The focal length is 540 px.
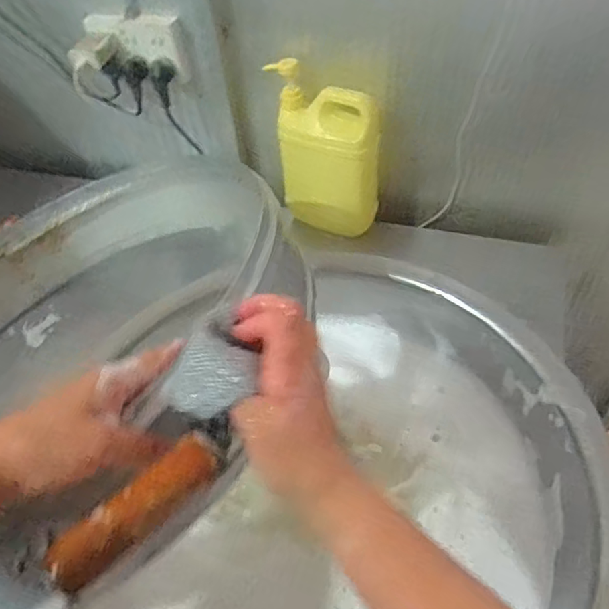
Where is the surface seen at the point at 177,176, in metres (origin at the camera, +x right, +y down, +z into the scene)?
(-0.182, -0.182, 0.762)

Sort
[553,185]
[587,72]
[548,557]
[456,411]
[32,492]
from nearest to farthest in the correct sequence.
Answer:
[32,492]
[548,557]
[456,411]
[587,72]
[553,185]

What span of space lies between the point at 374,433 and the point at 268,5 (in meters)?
0.551

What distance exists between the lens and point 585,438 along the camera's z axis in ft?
1.472

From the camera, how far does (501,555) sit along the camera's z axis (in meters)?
0.471

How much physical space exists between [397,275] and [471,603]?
35.8 centimetres

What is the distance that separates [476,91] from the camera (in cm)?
67.9

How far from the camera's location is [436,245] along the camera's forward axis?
2.943ft

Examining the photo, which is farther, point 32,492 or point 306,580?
point 306,580

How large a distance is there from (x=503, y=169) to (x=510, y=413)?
0.381 meters

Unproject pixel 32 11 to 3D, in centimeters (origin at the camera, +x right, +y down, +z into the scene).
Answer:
(-41.0, -44.1, 80.6)

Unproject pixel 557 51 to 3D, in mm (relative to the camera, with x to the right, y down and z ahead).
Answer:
(302, -303, 640)

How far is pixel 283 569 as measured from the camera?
47.0cm

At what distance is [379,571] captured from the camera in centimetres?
30.1

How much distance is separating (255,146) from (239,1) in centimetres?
21.0

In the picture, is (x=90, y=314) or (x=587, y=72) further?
(x=90, y=314)

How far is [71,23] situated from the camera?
2.618ft

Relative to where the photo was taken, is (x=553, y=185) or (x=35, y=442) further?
(x=553, y=185)

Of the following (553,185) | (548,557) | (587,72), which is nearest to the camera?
(548,557)

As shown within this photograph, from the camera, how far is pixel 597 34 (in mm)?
620

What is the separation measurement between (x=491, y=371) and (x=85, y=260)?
1.961 feet

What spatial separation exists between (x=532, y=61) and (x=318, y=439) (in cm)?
56.8

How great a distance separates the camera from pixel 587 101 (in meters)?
0.674
